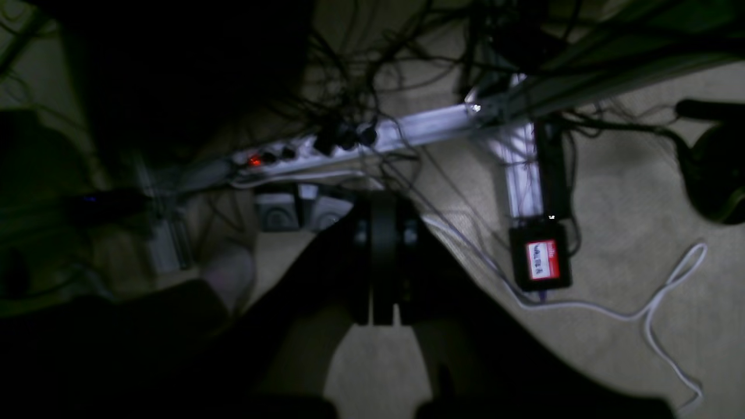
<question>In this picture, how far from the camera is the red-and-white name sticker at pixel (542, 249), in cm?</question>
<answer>63.2 centimetres</answer>
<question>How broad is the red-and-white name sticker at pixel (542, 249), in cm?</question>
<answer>5.6 centimetres</answer>
